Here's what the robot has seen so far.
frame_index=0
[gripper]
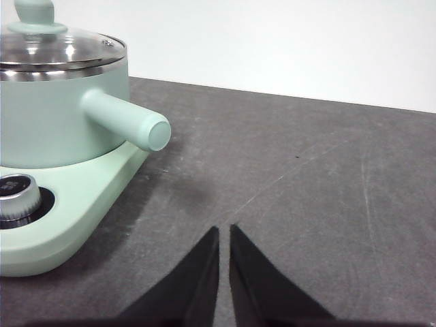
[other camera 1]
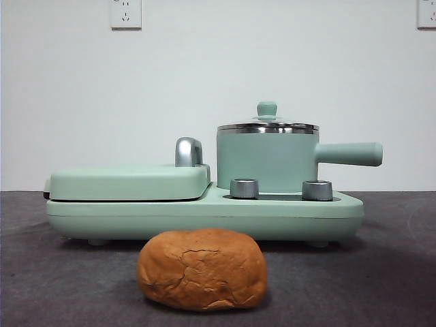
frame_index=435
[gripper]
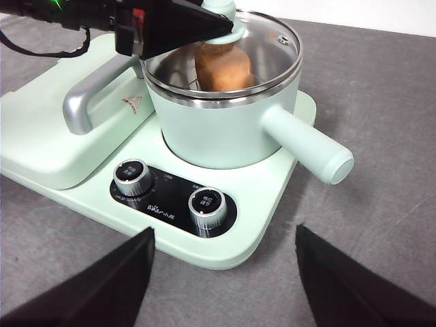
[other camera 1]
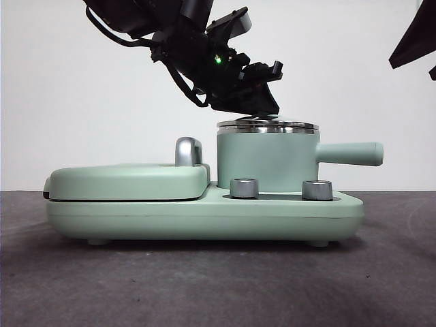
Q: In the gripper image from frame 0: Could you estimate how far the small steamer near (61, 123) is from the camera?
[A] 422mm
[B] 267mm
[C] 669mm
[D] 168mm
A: [B]
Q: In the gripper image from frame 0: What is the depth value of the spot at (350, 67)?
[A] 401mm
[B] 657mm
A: [B]
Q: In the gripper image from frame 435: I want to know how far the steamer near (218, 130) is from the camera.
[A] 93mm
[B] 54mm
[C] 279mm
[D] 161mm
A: [C]
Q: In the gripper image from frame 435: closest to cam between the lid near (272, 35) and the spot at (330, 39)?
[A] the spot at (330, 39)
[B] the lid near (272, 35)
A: [B]
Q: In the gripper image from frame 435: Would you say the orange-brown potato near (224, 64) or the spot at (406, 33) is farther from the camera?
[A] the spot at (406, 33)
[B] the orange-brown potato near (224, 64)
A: [A]
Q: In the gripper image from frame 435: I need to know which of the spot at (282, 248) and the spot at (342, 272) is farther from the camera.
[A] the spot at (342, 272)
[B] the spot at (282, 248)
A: [B]
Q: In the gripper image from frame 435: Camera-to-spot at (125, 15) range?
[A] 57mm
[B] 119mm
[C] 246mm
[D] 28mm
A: [C]
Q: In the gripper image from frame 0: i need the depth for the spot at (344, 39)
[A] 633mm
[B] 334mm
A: [A]
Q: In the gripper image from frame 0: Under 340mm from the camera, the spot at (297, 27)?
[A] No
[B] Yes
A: [A]
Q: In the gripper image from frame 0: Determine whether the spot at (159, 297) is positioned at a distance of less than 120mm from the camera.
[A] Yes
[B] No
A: [A]
